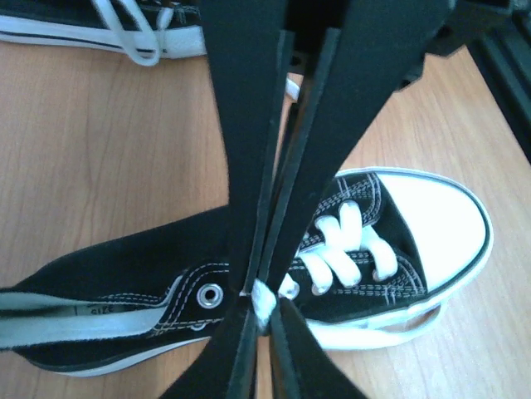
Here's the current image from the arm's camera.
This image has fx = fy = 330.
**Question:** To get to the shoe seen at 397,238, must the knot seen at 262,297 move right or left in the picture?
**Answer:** Right.

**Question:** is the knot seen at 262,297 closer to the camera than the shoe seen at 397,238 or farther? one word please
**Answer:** Closer.

